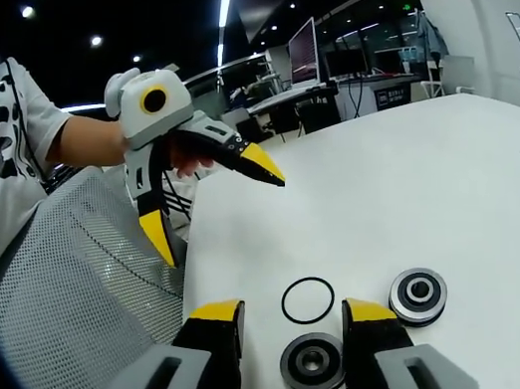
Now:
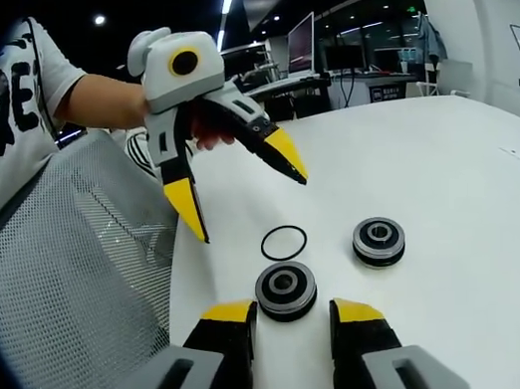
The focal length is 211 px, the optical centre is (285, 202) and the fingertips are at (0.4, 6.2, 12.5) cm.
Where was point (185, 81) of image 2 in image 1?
[157, 117]
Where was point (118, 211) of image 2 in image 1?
[115, 251]
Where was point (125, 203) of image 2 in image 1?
[122, 242]
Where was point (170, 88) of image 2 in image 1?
[145, 125]
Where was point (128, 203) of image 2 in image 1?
[125, 241]
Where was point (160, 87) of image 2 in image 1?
[136, 125]
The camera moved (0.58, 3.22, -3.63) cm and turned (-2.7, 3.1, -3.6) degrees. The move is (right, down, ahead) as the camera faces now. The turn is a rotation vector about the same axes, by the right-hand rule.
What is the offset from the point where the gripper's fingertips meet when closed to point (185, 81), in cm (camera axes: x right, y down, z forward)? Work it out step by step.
Match in image 1: (157, 117)
Lens distortion: too large to triangulate
Estimated depth ≈ 14.3 cm
Right of the camera ≈ -8.5 cm
Down from the camera ≈ -10.3 cm
From the fingertips = (right, down, depth) − fingertips = (-8.5, -10.3, 14.3) − (0.4, 6.2, 12.5) = (-8.9, -16.5, 1.8) cm
Is that point where the fingertips would close? no
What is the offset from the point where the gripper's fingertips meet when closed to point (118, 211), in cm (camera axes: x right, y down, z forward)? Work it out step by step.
Match in image 1: (115, 251)
Lens distortion: too large to triangulate
Estimated depth ≈ 20.1 cm
Right of the camera ≈ -20.8 cm
Down from the camera ≈ 1.1 cm
From the fingertips = (right, down, depth) − fingertips = (-20.8, 1.1, 20.1) − (0.4, 6.2, 12.5) = (-21.2, -5.1, 7.6) cm
Is that point where the fingertips would close? no
